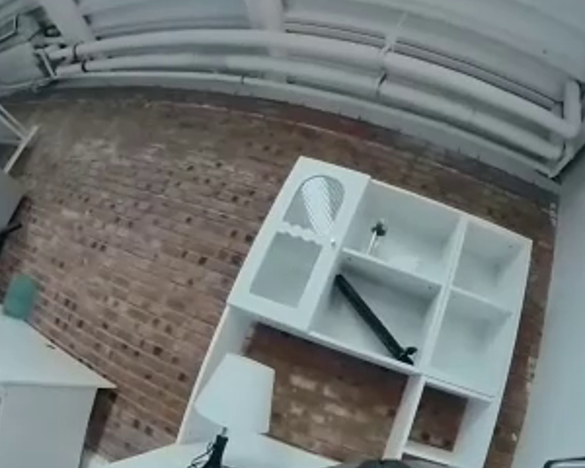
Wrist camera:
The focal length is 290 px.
A string stretched from the surface at (578, 104) to the surface at (519, 145) would measure 40.9 cm.
The camera is separated from the surface at (578, 104) by 108.4 cm.
The depth gap between the surface at (509, 443) and the farther surface at (519, 145) is 42.5 cm.
Of the surface at (133, 127) and the surface at (281, 420), the more distant from the viewpoint is the surface at (133, 127).
The distance of the surface at (133, 127) from the surface at (149, 186) is about 61.6 cm.
